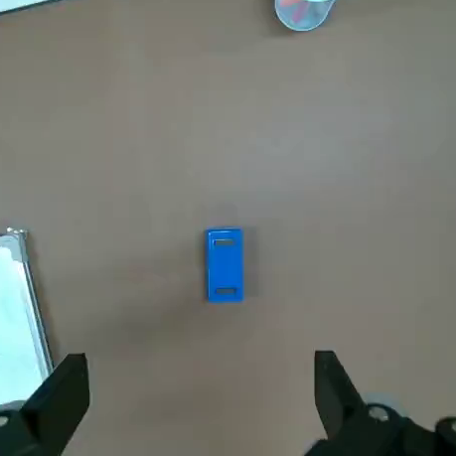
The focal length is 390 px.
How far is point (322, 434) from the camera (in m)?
0.61
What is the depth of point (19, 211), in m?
0.60
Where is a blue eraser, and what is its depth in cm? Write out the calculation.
Pixel: (226, 264)
Endpoints: (223, 227), (225, 302)
Span in the image = sqrt((225 - 223)^2 + (302 - 227)^2) = 75 px
Actual span: about 11.1 cm
Distance from the camera = focal length * actual span / span in the image = 390 * 11.1 / 75 = 57.7 cm
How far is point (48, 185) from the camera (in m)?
0.60
